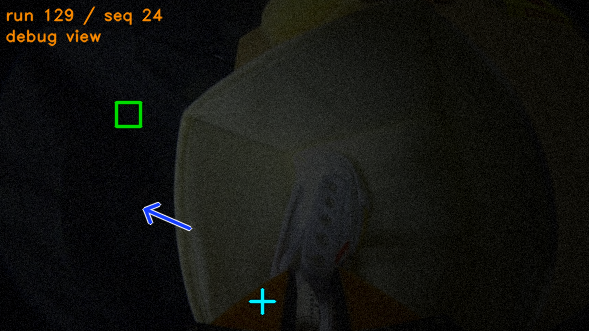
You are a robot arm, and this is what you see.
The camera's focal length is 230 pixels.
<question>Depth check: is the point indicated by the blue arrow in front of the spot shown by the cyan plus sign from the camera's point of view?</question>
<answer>No</answer>
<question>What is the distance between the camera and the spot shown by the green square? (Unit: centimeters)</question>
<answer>59.4</answer>
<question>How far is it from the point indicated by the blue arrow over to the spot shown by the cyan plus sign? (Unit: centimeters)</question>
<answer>71.4</answer>
